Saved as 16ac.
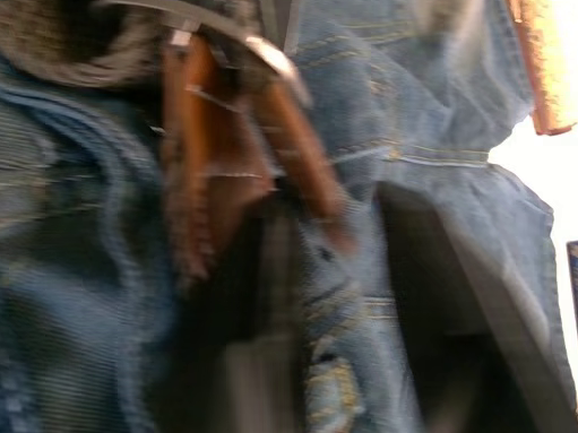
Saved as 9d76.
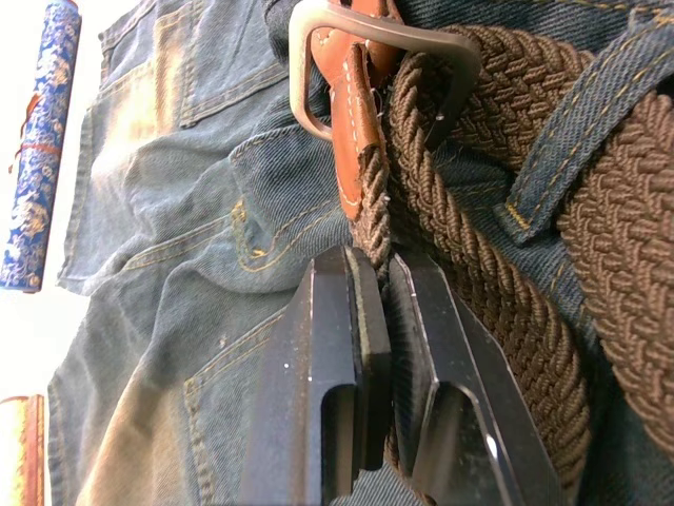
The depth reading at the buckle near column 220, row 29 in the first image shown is 86 millimeters.
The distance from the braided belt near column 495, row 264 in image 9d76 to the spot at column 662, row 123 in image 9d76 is 40 millimeters.
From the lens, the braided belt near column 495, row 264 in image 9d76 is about 89 millimeters away.
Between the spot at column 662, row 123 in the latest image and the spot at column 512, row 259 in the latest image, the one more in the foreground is the spot at column 662, row 123 in the latest image.
